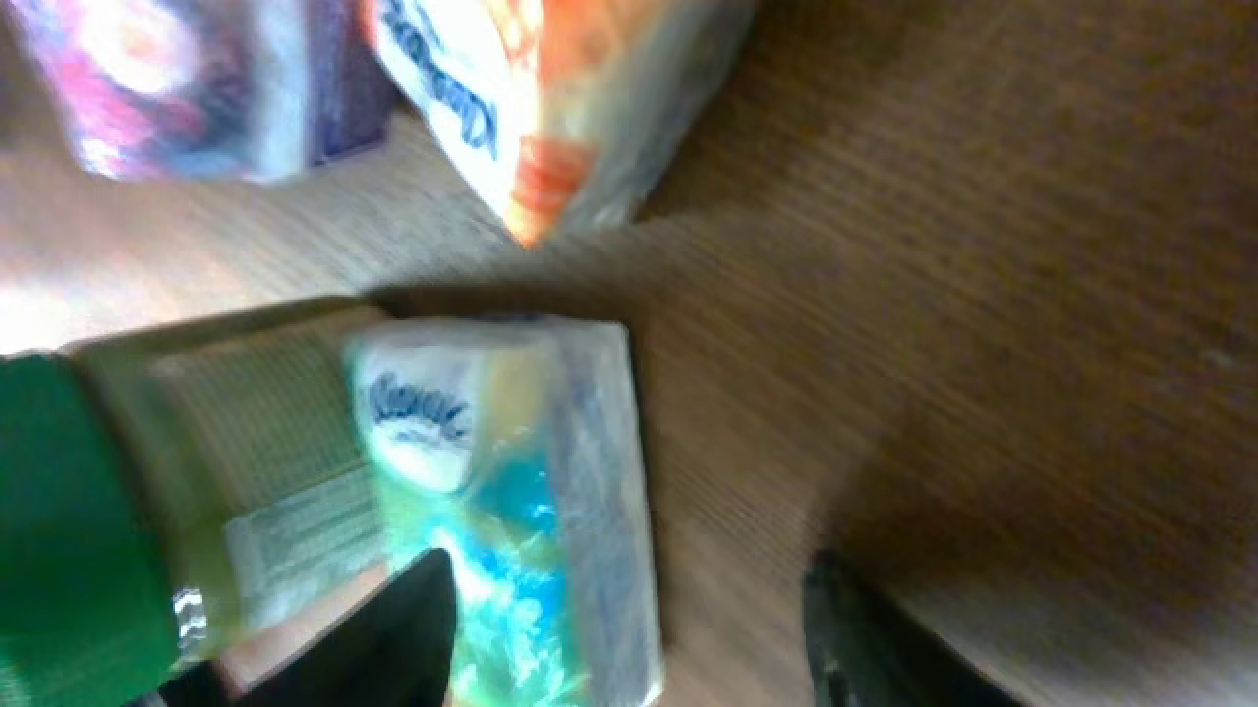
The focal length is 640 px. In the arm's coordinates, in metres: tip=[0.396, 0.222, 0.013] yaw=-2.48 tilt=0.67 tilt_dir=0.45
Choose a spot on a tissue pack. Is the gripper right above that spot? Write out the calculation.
Tissue pack: at (523, 489)
Going straight down, the gripper lands at: (699, 521)
Gap right in the picture ≈ -0.016 m
Gap up in the picture ≈ 0.011 m
Picture right, in the arm's axes = (cos(yaw), sin(yaw)) = (cos(-2.48), sin(-2.48)) = (-0.789, -0.614)
Picture up, in the arm's axes = (-sin(yaw), cos(yaw)) = (0.614, -0.789)
Move = gap right * picture right + gap up * picture up = -0.016 * (-0.789, -0.614) + 0.011 * (0.614, -0.789) = (0.019, 0.001) m
Target = tip + move = (0.396, 0.222) + (0.019, 0.001) = (0.415, 0.223) m
Length of the move = sqrt(0.019^2 + 0.001^2) = 0.019 m
Lined up (within 0.02 m)? 0.019 < 0.02, so yes
